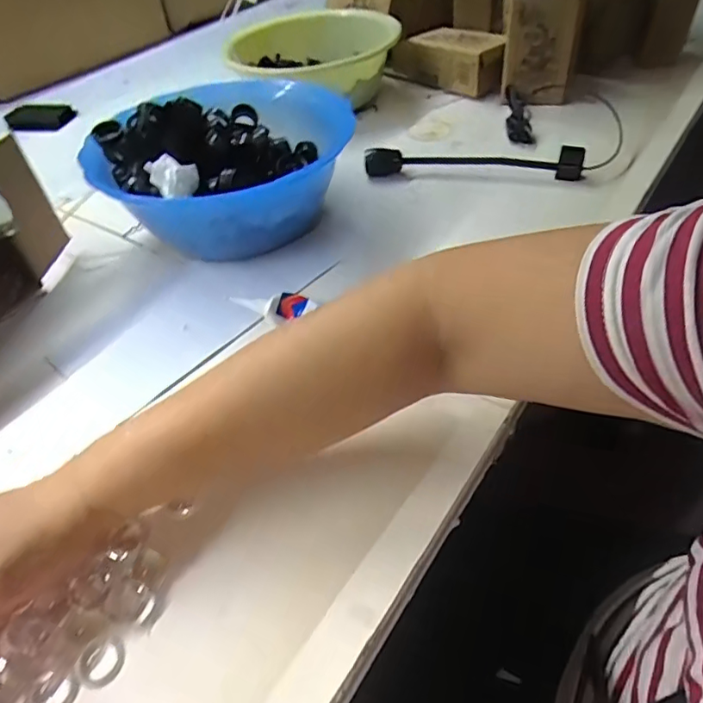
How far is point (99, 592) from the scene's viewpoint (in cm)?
30.0

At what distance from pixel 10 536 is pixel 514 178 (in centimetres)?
52.3

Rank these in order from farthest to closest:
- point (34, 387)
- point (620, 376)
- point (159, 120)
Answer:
1. point (159, 120)
2. point (34, 387)
3. point (620, 376)

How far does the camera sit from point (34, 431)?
1.274 ft

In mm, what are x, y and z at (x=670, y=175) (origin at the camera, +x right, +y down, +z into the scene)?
(481, -266, 808)

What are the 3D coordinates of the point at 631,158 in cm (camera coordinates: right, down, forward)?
(29.4, -20.3, 56.2)

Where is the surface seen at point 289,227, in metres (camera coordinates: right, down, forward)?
(-0.057, -0.113, 0.491)

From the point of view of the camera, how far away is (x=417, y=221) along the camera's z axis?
60.5cm

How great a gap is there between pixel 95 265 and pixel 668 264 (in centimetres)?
49.4

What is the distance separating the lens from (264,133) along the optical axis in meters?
0.54

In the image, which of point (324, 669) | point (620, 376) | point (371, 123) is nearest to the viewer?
point (620, 376)

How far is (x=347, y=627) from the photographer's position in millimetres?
278

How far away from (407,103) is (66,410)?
642mm

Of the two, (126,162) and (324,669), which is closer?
(324,669)

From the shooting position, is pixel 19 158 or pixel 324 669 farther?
pixel 19 158

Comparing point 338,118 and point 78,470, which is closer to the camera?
point 78,470

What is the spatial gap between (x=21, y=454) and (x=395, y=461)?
0.851ft

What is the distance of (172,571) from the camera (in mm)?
308

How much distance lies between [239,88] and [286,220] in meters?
0.20

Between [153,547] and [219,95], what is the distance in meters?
0.48

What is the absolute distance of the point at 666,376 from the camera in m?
0.22

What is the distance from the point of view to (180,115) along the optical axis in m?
0.52

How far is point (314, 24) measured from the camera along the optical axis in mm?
778
